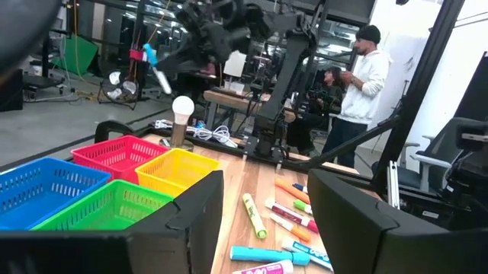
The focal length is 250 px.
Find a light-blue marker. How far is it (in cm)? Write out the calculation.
Location: (242, 253)
Opposite edges: (230, 252), (310, 258)
Apparent span = sqrt((310 - 230)^2 + (258 - 252)^2) = 80 px
Physical span: about 12.4 cm
Depth = focal length * physical span / apparent span = 250 * 12.4 / 80 = 38.8 cm
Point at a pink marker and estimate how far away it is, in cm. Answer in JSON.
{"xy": [302, 220], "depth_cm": 48.2}
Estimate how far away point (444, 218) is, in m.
0.736
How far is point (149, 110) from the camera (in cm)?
438.5
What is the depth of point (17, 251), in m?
0.035
